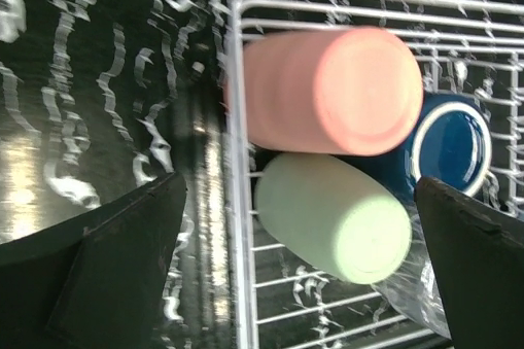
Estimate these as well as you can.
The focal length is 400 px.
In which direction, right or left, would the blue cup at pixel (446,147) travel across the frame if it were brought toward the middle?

Left.

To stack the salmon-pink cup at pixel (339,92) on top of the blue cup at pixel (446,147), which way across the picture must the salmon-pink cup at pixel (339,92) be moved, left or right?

Right.

